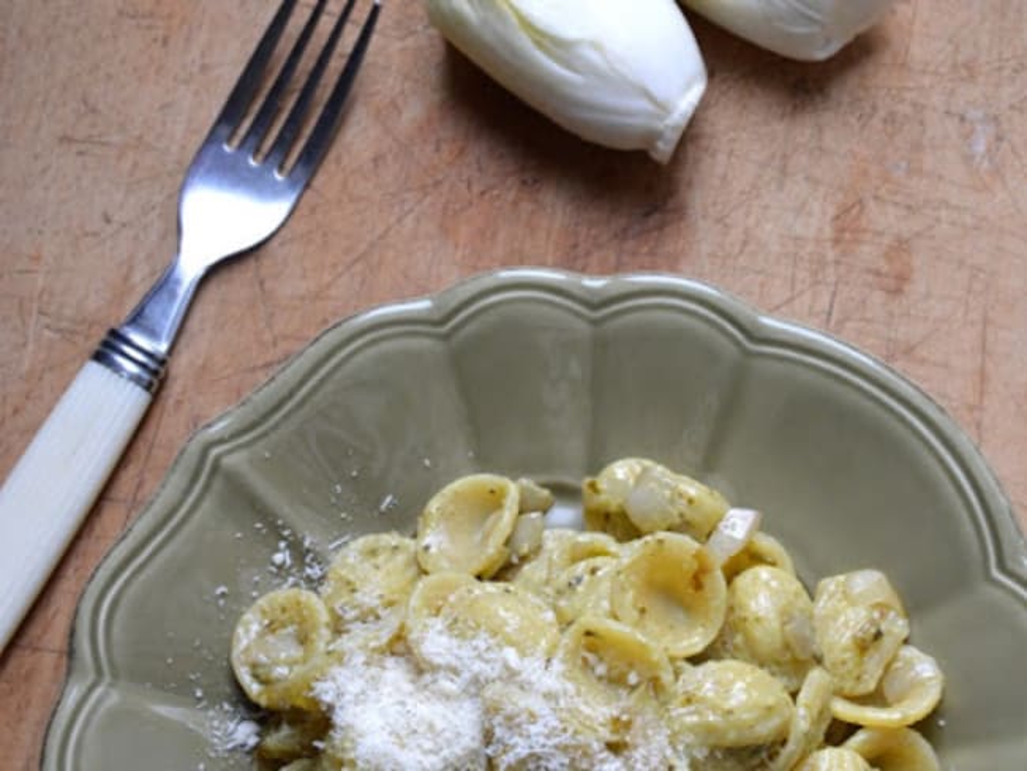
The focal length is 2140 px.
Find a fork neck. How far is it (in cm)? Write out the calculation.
Position in the image: (150, 327)
Edge pixels: (122, 375), (188, 266)
Size in pixels = √((188 − 122)² + (375 − 266)²) = 127 px
True size ≈ 2.8 cm
Depth = focal length × true size ÷ size in pixels = 2140 × 2.8 ÷ 127 = 47.2 cm
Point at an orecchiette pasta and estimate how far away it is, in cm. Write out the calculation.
Position in the image: (858, 629)
Edge pixels: (857, 695), (858, 571)
Size in pixels = √((858 − 857)² + (695 − 571)²) = 124 px
True size ≈ 2.5 cm
Depth = focal length × true size ÷ size in pixels = 2140 × 2.5 ÷ 124 = 43.1 cm
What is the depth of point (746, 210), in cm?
47.6
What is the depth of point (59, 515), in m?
0.46
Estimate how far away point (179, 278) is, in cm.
47.0
